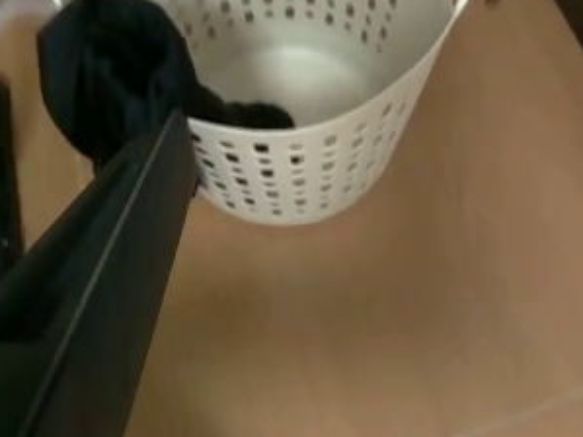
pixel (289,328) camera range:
33.1 inches
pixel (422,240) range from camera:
34.4 inches
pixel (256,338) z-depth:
33.1 inches
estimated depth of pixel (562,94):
37.7 inches
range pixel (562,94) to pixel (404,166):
11.6 inches
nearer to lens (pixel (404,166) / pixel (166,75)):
pixel (166,75)
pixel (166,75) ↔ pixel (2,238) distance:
17.7 inches
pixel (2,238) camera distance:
35.6 inches
